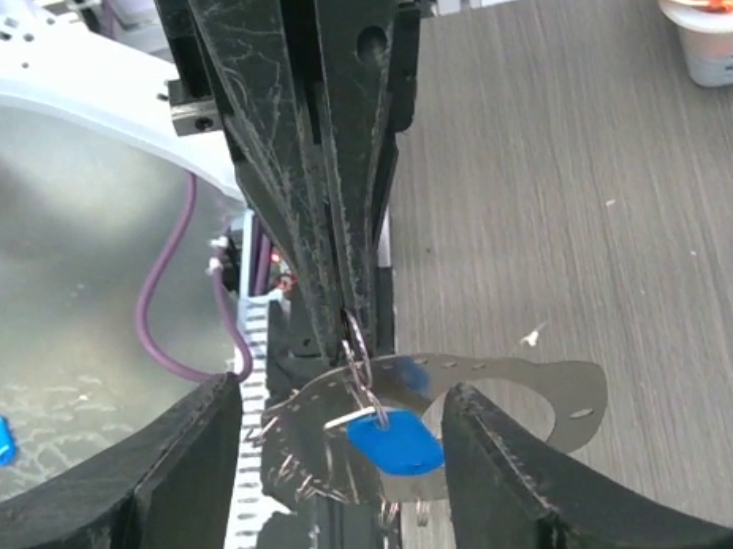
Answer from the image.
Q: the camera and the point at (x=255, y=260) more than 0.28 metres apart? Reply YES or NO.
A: YES
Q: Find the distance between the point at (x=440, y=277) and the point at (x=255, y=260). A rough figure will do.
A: 0.16 metres
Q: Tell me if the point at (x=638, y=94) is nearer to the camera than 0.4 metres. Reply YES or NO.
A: NO
